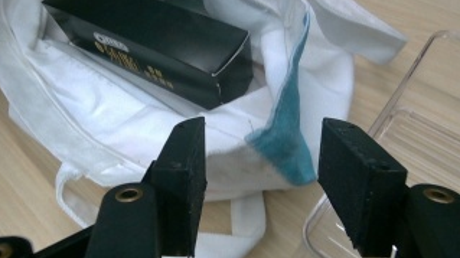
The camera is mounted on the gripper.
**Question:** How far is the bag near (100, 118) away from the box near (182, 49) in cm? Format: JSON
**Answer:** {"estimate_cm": 8.6}

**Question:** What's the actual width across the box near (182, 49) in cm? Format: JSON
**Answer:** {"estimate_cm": 6.5}

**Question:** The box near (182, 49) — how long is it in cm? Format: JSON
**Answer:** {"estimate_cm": 19.4}

